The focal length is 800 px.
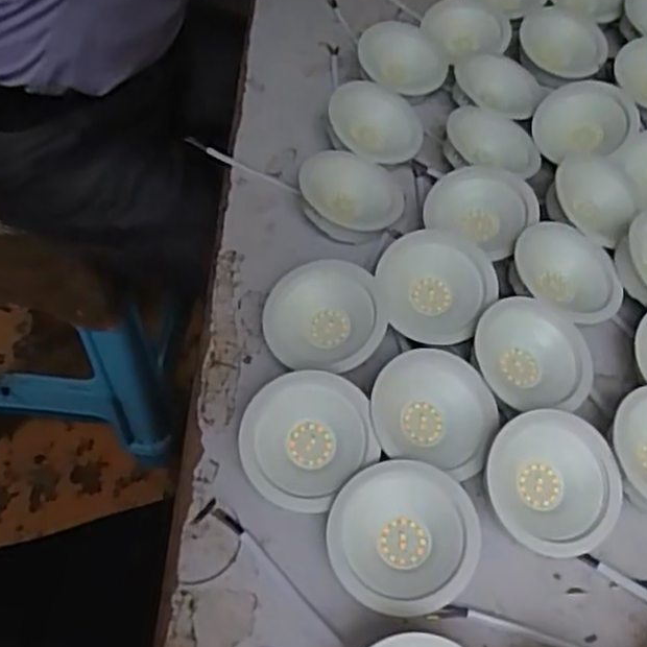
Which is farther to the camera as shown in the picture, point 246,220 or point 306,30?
point 306,30

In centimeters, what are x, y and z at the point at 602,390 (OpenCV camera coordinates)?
(16.5, 4.0, 47.1)

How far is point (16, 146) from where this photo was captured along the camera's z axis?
2.553 feet

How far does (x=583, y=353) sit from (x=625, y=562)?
0.394 feet

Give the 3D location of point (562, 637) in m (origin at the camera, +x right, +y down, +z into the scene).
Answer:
(0.115, 0.151, 0.384)

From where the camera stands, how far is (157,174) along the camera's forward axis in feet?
2.71

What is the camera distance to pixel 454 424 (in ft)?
1.45

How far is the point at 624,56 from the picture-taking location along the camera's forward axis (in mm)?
654

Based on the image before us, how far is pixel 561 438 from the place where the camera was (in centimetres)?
41.6

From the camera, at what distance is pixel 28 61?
729mm

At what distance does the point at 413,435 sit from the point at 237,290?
15.9cm

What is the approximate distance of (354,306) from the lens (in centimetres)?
48.0

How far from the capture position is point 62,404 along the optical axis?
119.5cm

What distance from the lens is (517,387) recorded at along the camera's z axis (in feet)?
1.51

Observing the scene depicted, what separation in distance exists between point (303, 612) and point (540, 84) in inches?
18.67

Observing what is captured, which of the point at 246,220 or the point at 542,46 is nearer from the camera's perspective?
the point at 246,220

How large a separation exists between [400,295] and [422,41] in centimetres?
27.3

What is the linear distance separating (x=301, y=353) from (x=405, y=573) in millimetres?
138

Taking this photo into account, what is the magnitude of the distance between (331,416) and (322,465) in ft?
0.09

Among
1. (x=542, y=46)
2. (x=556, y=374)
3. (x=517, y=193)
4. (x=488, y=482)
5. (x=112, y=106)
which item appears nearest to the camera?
(x=488, y=482)

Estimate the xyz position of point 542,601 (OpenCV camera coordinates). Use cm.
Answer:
(10.9, 13.9, 39.8)

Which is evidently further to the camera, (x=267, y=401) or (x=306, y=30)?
(x=306, y=30)

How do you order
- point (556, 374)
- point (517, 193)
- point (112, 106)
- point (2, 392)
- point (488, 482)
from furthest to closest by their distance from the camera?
point (2, 392)
point (112, 106)
point (517, 193)
point (556, 374)
point (488, 482)
